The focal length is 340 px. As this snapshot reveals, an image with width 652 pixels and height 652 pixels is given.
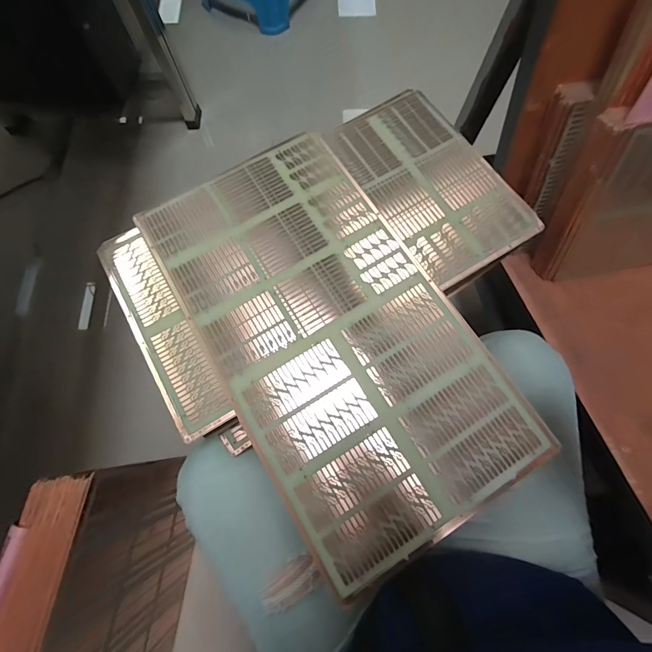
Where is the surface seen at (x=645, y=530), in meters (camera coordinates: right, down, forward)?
(0.398, 0.255, 0.429)

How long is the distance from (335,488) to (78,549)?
35.2 centimetres

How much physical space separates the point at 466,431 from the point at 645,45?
490mm

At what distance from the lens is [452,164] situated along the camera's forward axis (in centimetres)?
42.6

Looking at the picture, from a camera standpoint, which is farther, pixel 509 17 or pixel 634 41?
pixel 509 17

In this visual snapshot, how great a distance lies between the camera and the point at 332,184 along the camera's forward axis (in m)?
0.42

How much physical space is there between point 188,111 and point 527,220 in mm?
1076

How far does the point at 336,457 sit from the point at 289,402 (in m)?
0.07

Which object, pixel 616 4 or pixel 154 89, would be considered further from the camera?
pixel 154 89

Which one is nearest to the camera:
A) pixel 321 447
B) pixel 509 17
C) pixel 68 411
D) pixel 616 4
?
pixel 321 447

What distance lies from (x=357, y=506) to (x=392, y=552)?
0.153 feet

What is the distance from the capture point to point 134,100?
3.326ft

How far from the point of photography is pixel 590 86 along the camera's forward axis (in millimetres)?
455

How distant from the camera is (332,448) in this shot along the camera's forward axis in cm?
33.2

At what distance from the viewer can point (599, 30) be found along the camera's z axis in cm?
41.5

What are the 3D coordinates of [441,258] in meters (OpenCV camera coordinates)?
(0.130, -0.076, 0.388)

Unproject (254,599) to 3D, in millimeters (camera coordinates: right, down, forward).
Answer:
(-73, 279, 352)

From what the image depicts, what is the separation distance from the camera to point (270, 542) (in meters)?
0.35

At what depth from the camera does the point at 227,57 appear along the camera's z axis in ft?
3.87

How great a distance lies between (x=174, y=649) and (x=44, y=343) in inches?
27.97

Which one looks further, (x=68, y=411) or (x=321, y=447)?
(x=68, y=411)

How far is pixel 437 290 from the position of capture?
37.4 cm

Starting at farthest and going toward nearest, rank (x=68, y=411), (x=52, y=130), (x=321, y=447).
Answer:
(x=52, y=130)
(x=68, y=411)
(x=321, y=447)
